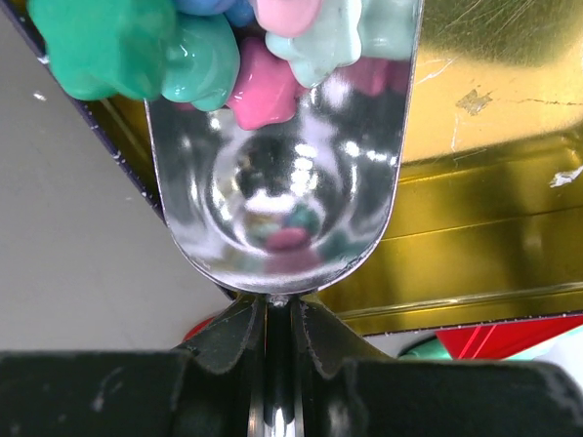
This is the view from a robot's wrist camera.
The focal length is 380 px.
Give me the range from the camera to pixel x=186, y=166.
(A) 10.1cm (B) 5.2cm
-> (A)
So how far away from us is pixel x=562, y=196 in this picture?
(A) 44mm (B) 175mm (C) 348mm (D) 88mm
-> (B)
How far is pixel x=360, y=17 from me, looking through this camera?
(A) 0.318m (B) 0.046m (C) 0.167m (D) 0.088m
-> (D)
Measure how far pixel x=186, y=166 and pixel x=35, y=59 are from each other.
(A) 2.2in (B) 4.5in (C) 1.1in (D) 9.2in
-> (A)
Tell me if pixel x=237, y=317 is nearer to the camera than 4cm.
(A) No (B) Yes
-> (A)
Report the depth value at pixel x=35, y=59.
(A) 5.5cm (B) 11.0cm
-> (B)
